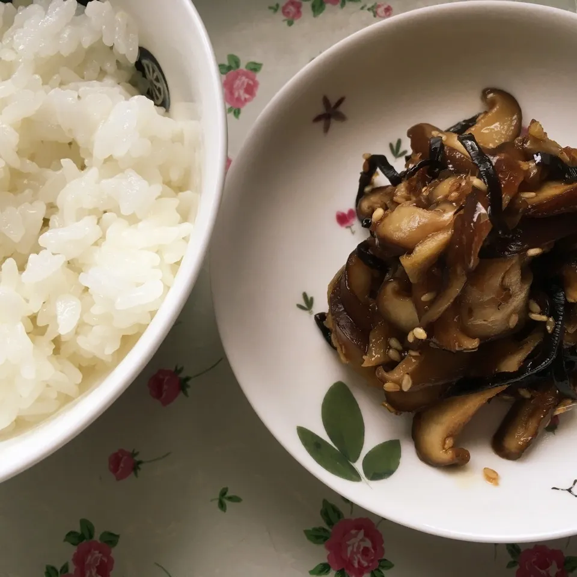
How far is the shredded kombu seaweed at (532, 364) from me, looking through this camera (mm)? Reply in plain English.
239 mm or so.
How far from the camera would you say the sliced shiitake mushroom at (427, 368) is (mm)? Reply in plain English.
Estimated at 241 mm.
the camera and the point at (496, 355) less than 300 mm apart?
Yes
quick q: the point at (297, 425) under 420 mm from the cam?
Yes
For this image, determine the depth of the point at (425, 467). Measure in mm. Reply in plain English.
256 mm, roughly.
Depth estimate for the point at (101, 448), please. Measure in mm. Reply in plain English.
About 273 mm from the camera.
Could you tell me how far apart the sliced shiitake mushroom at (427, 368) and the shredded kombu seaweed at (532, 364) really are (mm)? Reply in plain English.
Approximately 29 mm.
